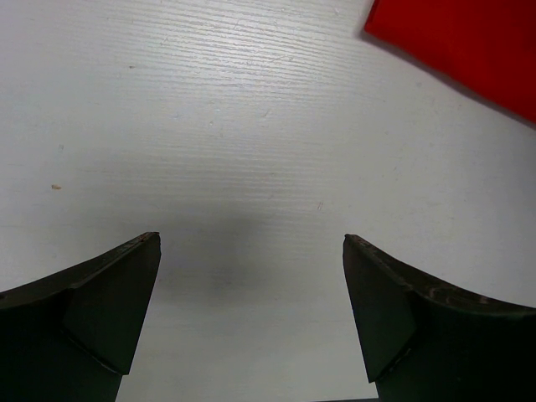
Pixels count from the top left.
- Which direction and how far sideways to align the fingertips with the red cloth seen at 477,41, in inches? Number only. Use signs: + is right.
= 6.4
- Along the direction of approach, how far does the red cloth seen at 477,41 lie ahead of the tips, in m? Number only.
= 0.164
